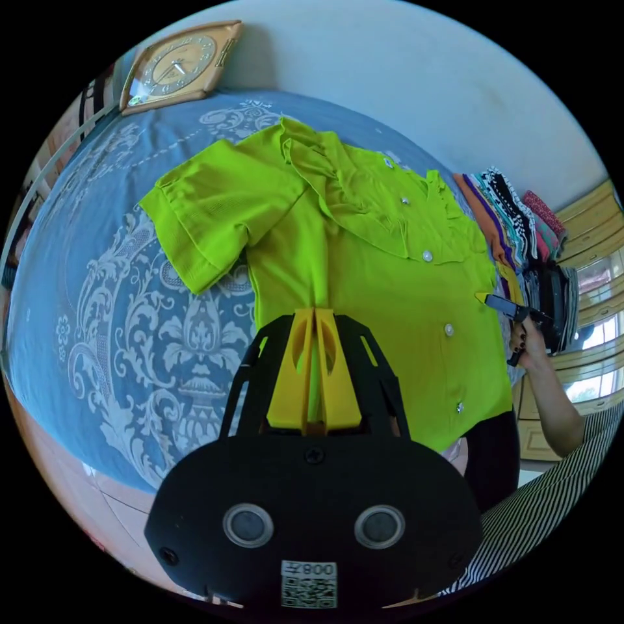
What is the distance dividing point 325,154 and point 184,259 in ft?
1.189

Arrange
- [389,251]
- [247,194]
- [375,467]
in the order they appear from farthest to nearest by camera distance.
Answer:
1. [389,251]
2. [247,194]
3. [375,467]

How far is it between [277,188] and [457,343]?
18.58 inches

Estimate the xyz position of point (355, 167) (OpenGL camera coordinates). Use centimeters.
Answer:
(9.8, 36.3, -34.3)

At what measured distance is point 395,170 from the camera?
1.300ft

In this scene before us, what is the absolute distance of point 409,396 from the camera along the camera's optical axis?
0.267m

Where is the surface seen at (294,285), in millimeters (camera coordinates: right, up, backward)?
(-27, 44, -235)

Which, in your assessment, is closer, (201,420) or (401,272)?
(201,420)

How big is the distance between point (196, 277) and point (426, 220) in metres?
0.521

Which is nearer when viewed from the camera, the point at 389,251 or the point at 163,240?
the point at 163,240

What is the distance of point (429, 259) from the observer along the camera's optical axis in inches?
13.64

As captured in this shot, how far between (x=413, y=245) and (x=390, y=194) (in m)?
0.150

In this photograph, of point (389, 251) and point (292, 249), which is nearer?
point (292, 249)

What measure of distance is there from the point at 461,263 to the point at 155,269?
67.9cm

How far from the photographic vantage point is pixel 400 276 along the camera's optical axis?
31.1 centimetres

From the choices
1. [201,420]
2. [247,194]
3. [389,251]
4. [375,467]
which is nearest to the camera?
[375,467]

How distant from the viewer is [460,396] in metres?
0.304

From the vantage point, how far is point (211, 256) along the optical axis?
191mm

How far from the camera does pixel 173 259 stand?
18.4 centimetres

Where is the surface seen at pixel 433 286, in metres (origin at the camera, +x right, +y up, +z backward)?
(0.253, 0.068, -0.338)

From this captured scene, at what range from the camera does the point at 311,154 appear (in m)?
0.271

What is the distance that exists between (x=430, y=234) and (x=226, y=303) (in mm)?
472

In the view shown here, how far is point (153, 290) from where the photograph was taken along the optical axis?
0.181 m
